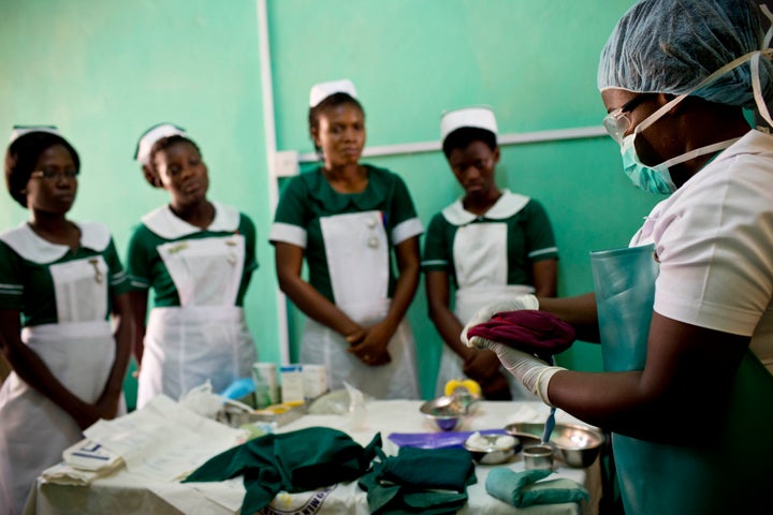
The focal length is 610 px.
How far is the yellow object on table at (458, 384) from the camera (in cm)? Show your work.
Edges: (444, 386), (481, 389)
Real size ≈ 11.8 cm
Apparent size = √((481 - 444)² + (389 - 386)²) = 37 px
Distance = focal length · real size / apparent size = 610 · 11.8 / 37 = 194.5 cm
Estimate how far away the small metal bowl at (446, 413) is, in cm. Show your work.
Edges: (419, 409), (466, 409)
Real size ≈ 13.7 cm
Apparent size = 466 - 419 = 47 px
Distance = focal length · real size / apparent size = 610 · 13.7 / 47 = 177.8 cm
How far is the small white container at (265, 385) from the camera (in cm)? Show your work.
Edges: (260, 362), (266, 407)
Real size ≈ 15.7 cm
Apparent size = √((266 - 260)² + (407 - 362)²) = 45 px
Distance = focal length · real size / apparent size = 610 · 15.7 / 45 = 212.8 cm
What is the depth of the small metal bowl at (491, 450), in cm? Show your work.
Edges: (464, 447), (517, 450)
Real size ≈ 12.2 cm
Apparent size = √((517 - 464)² + (450 - 447)²) = 53 px
Distance = focal length · real size / apparent size = 610 · 12.2 / 53 = 140.4 cm
